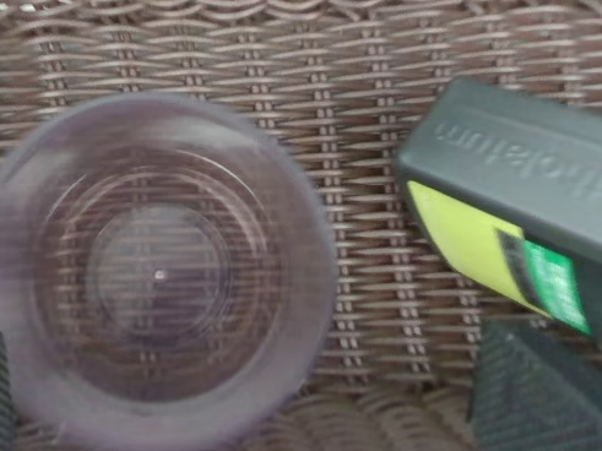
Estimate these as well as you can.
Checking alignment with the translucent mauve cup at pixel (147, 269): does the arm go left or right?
Left.

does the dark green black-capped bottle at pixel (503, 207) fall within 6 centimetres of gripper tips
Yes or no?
No.

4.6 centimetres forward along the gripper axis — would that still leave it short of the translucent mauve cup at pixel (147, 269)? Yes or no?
Yes.

